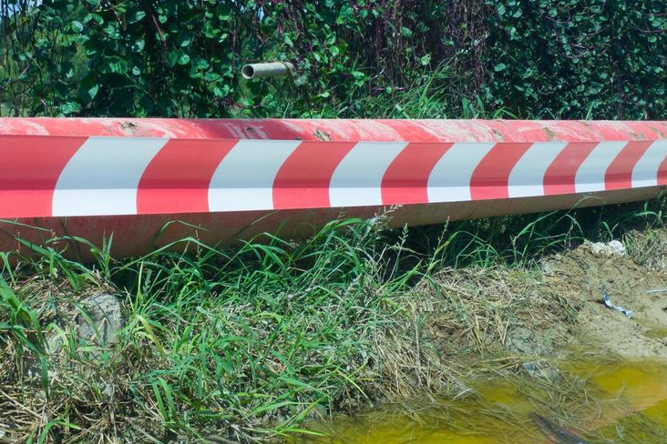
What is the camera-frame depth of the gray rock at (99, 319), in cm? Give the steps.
Edge pixels: (101, 293), (101, 346)
Actual size across the line of sight ≈ 19.5 cm
Apparent size = 346 − 293 = 53 px
Focal length ≈ 830 px
Depth = focal length × actual size ÷ apparent size = 830 × 19.5 ÷ 53 = 305.4 cm
